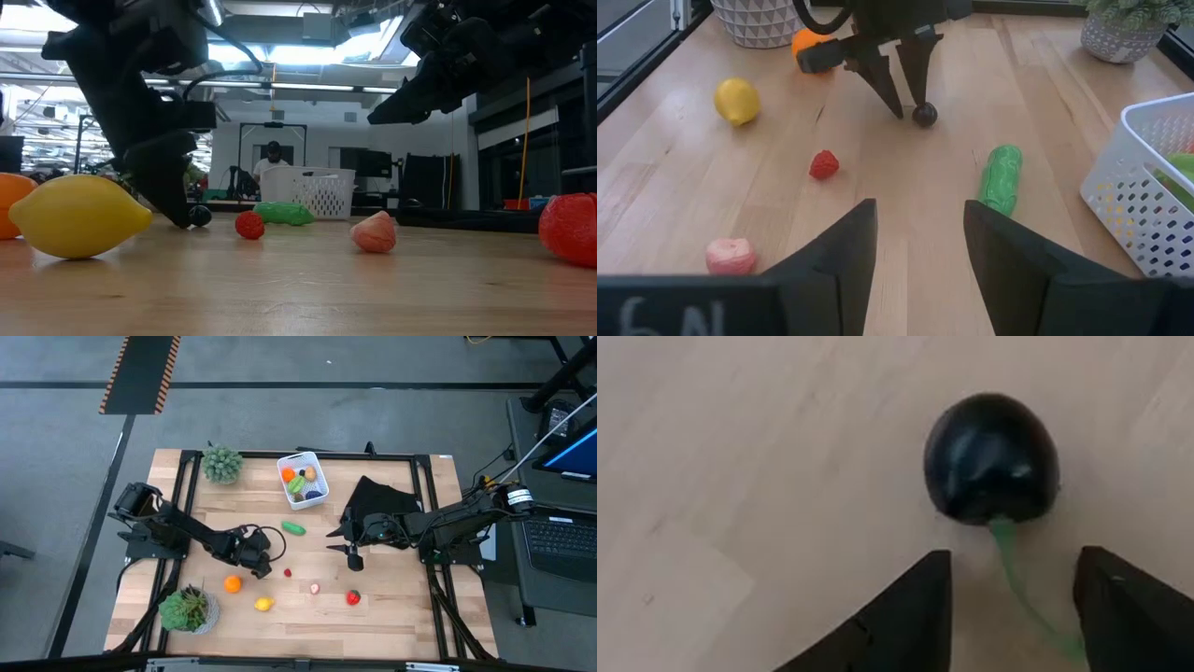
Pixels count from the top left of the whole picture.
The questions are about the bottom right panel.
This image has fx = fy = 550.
- sideways and up-down TCP shift to the dark round fruit located at (989,456): Left: 0.4 centimeters / up: 2.7 centimeters.
